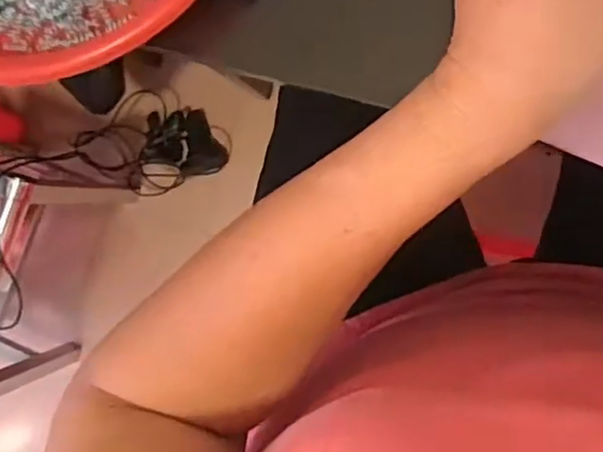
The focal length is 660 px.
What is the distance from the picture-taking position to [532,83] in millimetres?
225

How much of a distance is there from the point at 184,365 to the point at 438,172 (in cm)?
14.4

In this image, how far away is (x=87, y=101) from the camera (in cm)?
95.8

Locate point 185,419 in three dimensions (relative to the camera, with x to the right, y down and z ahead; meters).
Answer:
(-0.051, 0.087, 0.308)

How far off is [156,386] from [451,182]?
16.1 centimetres

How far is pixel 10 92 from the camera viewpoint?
1.179 meters

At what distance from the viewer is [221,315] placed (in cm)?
29.5

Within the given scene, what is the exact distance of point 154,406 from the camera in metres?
0.306

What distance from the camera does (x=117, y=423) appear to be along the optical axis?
30.5 centimetres

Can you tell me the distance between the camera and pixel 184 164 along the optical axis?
3.594 feet

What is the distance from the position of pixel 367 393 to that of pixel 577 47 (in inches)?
6.44

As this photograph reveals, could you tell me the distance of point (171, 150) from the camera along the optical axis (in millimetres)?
1089

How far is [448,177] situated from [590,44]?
2.75 inches

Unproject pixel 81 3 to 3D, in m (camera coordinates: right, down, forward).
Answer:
(-0.103, -0.106, 0.316)

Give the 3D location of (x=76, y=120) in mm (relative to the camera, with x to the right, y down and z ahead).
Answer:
(-418, -202, 1268)

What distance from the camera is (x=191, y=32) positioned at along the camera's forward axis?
304 mm
